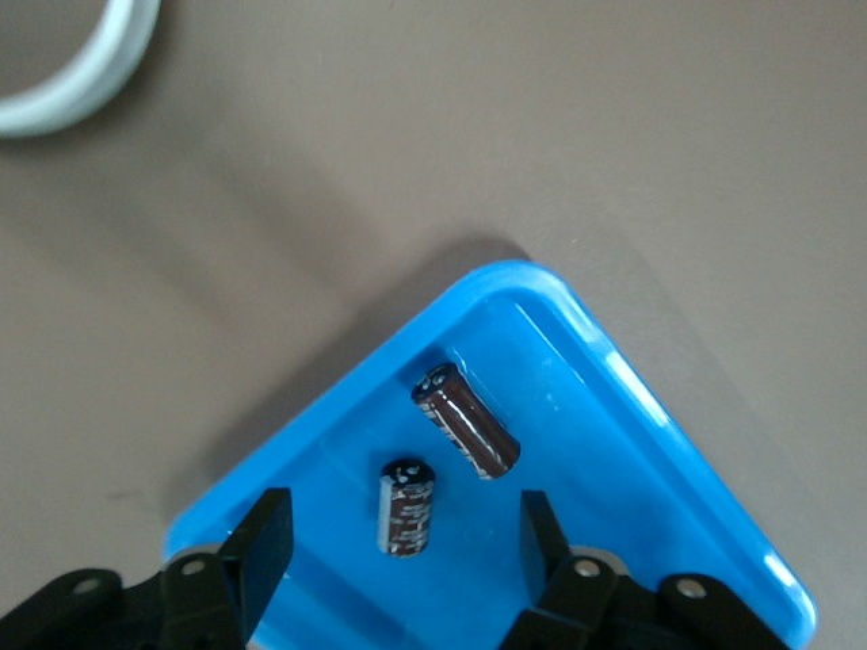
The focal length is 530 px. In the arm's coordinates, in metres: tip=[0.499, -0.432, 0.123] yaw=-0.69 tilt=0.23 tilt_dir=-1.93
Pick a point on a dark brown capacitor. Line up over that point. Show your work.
Dark brown capacitor: at (443, 393)
Spot straight below the gripper: (400, 377)
Offset right in the image ≈ 0.021 m
Offset up in the image ≈ 0.001 m
Image right, in the arm's axes = (cos(yaw), sin(yaw)) = (cos(-0.69), sin(-0.69)) = (0.771, -0.637)
Image up, in the arm's axes = (-sin(yaw), cos(yaw)) = (0.637, 0.771)
Move = offset right × image right + offset up × image up = 0.021 × (0.771, -0.637) + 0.001 × (0.637, 0.771) = (0.017, -0.013) m
New position = tip + move = (0.499, -0.432) + (0.017, -0.013) = (0.516, -0.445) m
Length of the move = √(0.017² + (-0.013)²) = 0.021 m
Lined up to begin with (within 0.02 m)? 0.021 ≥ 0.02, so no
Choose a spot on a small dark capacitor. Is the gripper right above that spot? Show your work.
Small dark capacitor: at (408, 480)
Spot straight below the gripper: (400, 377)
Offset right in the image ≈ 0.002 m
Offset up in the image ≈ -0.053 m
Image right, in the arm's axes = (cos(yaw), sin(yaw)) = (cos(-0.69), sin(-0.69)) = (0.771, -0.637)
Image up, in the arm's axes = (-sin(yaw), cos(yaw)) = (0.637, 0.771)
Move = offset right × image right + offset up × image up = 0.002 × (0.771, -0.637) + (-0.053) × (0.637, 0.771) = (-0.032, -0.042) m
New position = tip + move = (0.499, -0.432) + (-0.032, -0.042) = (0.467, -0.474) m
Length of the move = √((-0.032)² + (-0.042)²) = 0.053 m
Lined up (within 0.02 m)? 0.053 ≥ 0.02, so no
